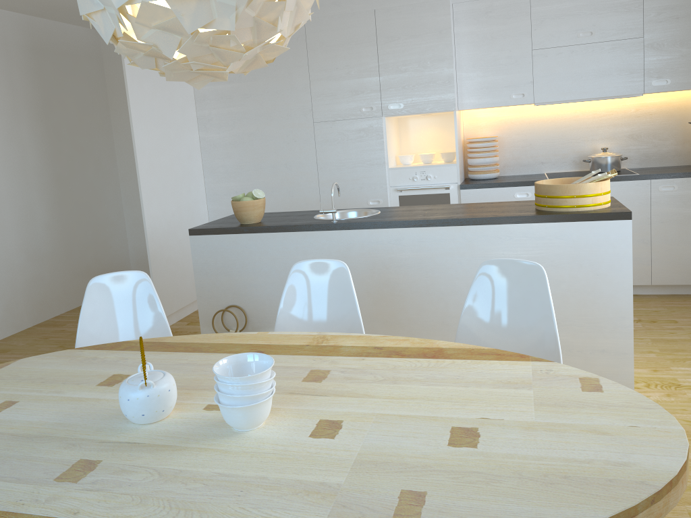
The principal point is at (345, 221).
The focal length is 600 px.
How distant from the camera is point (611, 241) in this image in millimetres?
2905

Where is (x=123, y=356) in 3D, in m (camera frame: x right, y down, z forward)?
(-0.77, 0.47, 2.08)

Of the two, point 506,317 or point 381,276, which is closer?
point 506,317

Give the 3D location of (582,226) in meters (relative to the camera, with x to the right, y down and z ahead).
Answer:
(1.16, 0.03, 2.93)

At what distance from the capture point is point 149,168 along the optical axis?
4660 millimetres

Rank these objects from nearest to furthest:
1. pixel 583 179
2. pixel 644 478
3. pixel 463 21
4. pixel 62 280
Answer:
pixel 644 478
pixel 583 179
pixel 463 21
pixel 62 280

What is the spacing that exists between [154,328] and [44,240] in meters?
3.29

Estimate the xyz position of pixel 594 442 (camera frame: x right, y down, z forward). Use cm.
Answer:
(54, 48, 129)

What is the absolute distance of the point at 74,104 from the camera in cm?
581

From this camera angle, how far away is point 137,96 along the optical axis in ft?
14.9

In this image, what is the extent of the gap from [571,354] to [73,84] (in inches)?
201

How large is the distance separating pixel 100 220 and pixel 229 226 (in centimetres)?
318

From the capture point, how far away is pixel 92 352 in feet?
7.05

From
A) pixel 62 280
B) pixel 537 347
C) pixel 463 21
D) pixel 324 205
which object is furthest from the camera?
pixel 62 280

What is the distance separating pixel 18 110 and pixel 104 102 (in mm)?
1167

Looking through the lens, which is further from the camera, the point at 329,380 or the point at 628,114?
the point at 628,114

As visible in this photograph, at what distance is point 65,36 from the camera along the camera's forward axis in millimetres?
5735

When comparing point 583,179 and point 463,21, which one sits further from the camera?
point 463,21

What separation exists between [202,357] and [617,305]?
2.05m

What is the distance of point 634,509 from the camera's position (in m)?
1.07

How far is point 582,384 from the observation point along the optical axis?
61.8 inches

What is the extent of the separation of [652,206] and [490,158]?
1292 millimetres

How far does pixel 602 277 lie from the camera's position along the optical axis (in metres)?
2.94
